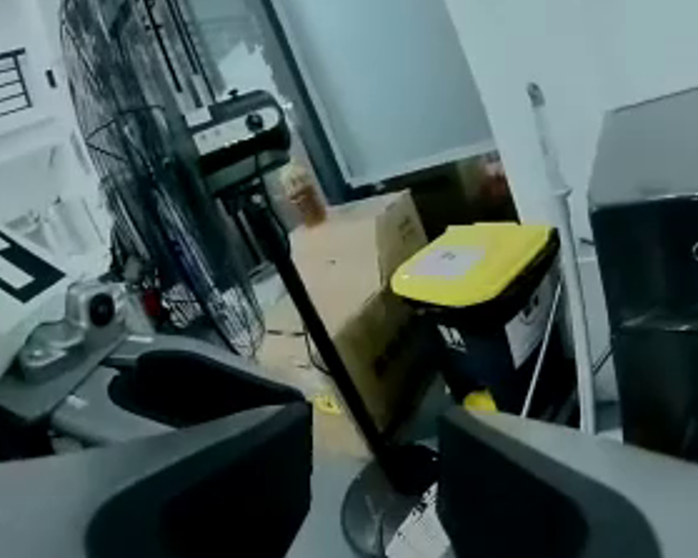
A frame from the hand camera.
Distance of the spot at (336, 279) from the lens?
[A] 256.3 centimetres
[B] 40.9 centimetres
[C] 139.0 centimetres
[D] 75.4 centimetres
[C] 139.0 centimetres
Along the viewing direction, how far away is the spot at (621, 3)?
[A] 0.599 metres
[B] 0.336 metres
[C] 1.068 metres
[A] 0.599 metres
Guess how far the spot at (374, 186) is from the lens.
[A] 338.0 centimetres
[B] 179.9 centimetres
[B] 179.9 centimetres
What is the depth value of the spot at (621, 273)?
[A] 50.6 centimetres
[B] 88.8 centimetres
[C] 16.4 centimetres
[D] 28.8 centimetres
[D] 28.8 centimetres
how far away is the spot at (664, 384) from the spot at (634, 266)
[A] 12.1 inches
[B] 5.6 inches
[B] 5.6 inches
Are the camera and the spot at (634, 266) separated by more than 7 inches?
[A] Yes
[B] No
[A] Yes
